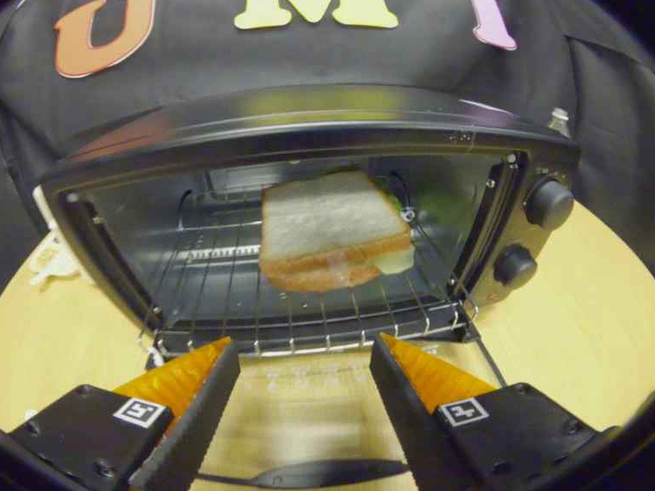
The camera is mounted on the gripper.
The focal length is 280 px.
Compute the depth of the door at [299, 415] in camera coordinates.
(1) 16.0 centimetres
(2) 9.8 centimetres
(1)
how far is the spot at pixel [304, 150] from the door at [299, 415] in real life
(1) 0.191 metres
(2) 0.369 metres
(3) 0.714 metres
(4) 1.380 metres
(1)
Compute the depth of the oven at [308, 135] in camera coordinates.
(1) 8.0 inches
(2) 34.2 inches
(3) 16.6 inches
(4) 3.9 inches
(4)
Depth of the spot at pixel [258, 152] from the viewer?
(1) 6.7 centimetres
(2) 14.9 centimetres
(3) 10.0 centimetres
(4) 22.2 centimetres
(3)
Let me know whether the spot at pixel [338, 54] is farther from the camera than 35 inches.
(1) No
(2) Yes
(1)
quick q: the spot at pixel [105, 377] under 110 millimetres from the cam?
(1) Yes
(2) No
(2)
